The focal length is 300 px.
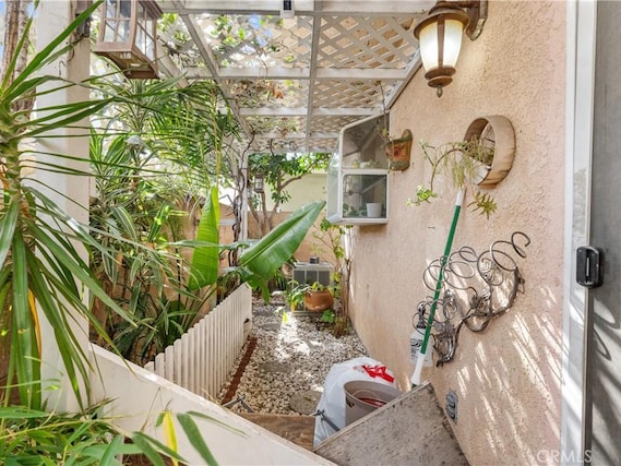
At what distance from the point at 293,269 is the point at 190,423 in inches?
211

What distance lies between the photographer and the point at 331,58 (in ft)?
7.75

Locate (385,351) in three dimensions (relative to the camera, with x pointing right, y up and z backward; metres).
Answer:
(0.73, -1.16, -2.87)

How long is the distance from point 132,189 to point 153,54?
0.84 metres

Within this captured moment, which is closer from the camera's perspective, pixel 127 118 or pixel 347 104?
pixel 127 118

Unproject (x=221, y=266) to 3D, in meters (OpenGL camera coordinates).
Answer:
(-1.42, -0.54, -4.70)

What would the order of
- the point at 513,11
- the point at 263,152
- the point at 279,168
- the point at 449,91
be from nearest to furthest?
the point at 513,11 → the point at 449,91 → the point at 263,152 → the point at 279,168

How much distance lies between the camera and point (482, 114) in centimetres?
139

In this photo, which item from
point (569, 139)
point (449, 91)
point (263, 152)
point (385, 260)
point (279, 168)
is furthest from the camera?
point (279, 168)

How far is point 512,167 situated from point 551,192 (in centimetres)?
22

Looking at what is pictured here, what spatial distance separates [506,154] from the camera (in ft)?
3.85

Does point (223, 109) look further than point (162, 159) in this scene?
Yes

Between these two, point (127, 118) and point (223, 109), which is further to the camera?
point (223, 109)

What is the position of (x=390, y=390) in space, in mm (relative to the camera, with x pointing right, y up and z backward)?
(506, -999, -1876)

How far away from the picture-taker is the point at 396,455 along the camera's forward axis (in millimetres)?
1352

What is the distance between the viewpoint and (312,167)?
6407 mm

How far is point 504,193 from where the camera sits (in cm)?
124

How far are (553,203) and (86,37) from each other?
5.76ft

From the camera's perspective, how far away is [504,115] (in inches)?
48.8

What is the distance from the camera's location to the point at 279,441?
3.78 feet

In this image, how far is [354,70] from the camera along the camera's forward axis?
8.17ft

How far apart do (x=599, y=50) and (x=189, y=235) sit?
3.08 meters

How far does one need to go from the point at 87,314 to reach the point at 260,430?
79 cm
